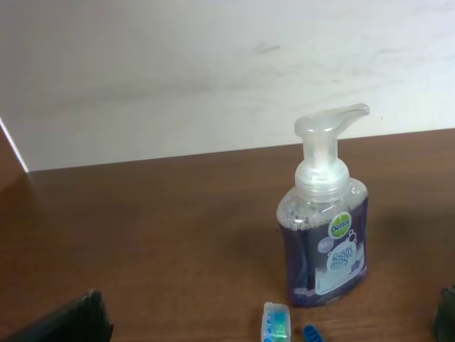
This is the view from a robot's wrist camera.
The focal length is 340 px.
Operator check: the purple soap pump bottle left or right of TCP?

right

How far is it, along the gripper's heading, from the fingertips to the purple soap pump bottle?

152 millimeters

